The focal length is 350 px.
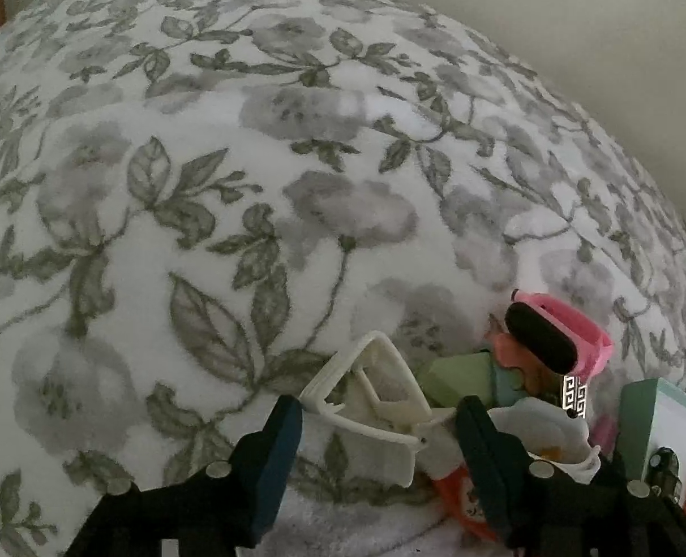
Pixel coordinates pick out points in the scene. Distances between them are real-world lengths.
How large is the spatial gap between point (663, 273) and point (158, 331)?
16.42 inches

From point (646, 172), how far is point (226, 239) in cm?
50.3

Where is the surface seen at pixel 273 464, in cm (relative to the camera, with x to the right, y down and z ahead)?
(-1.9, 4.9, 8.2)

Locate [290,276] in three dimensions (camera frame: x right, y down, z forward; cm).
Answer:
(-2.4, -0.1, 15.7)

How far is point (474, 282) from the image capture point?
17.9 cm

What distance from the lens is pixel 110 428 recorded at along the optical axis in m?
0.113

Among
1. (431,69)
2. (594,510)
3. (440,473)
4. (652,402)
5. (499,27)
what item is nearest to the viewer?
(594,510)

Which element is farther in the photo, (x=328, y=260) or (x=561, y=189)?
(x=561, y=189)

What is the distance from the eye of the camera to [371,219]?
17.8cm

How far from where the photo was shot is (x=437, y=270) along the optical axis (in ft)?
0.578

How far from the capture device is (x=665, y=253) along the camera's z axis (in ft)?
0.860

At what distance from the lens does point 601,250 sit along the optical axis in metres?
0.221

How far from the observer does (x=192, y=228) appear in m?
0.154

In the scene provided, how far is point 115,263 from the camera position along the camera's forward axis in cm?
14.0

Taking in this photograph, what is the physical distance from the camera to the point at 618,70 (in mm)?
279

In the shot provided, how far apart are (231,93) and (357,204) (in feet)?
0.339

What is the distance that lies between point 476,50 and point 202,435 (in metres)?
0.404

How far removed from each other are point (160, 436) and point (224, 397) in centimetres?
3.4

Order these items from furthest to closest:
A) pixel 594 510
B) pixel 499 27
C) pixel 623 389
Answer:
pixel 499 27
pixel 623 389
pixel 594 510

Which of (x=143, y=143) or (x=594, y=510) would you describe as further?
(x=143, y=143)

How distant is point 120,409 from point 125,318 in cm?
3.9

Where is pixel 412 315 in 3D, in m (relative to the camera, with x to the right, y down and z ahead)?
(0.033, 0.017, 0.164)

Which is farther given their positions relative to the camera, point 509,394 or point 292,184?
point 292,184
